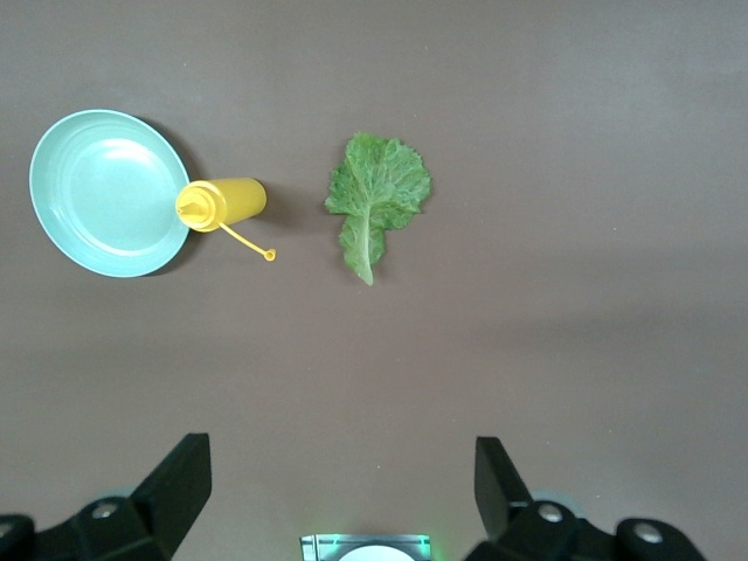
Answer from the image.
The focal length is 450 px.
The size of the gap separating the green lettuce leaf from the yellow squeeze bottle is 66 mm.
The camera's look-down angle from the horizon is 75 degrees.
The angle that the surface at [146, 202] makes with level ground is 1 degree.
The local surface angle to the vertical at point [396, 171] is 77 degrees.
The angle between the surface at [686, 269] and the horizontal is 0 degrees.
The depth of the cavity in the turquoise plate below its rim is 17 mm.
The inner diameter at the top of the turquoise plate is 186 mm.
